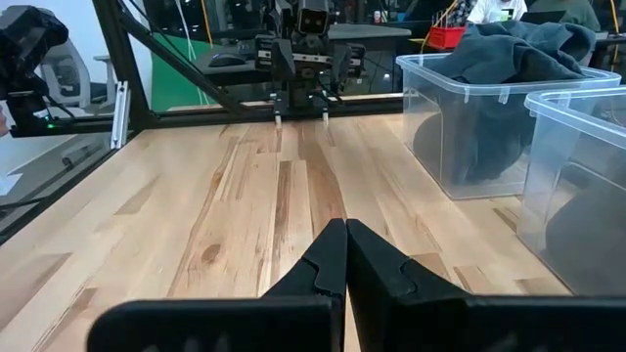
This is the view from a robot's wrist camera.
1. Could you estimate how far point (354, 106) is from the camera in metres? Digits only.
0.765
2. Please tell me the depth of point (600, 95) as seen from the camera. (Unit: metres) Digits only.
0.296
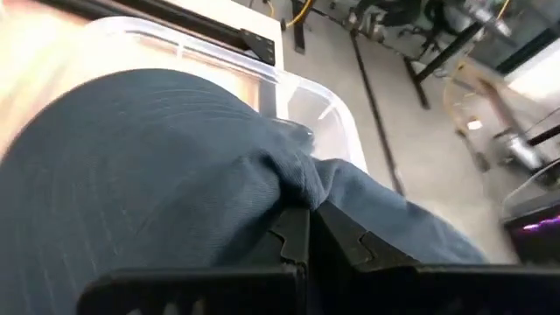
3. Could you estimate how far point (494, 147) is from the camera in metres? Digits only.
2.895
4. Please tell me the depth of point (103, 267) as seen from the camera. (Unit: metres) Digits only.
0.095
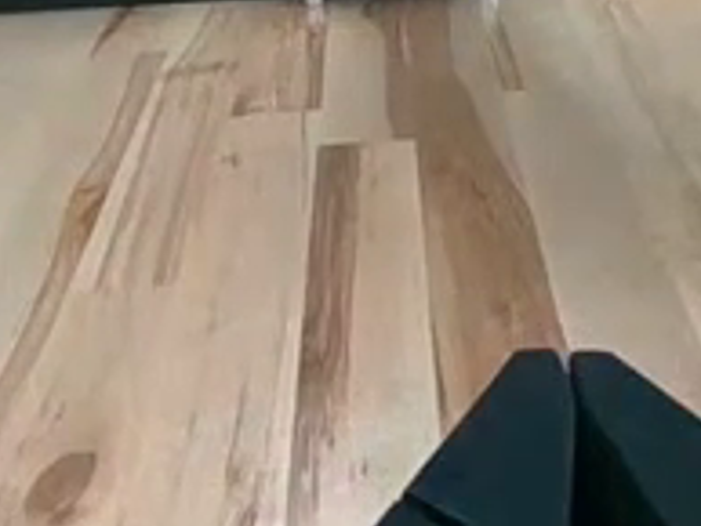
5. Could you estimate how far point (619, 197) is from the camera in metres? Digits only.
0.471
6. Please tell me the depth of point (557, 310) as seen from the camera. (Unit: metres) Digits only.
0.408
